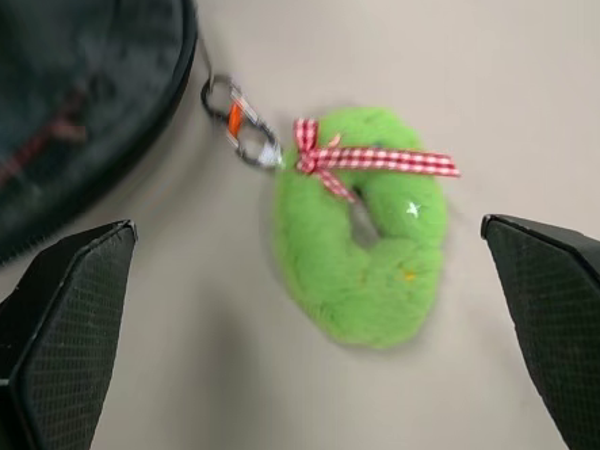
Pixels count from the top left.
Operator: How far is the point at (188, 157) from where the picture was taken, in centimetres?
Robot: That's 17 centimetres.
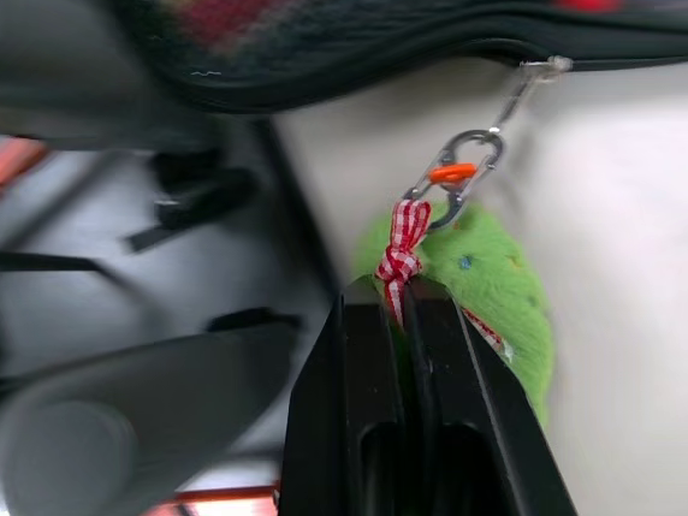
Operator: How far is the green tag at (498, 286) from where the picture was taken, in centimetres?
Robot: That's 10 centimetres.
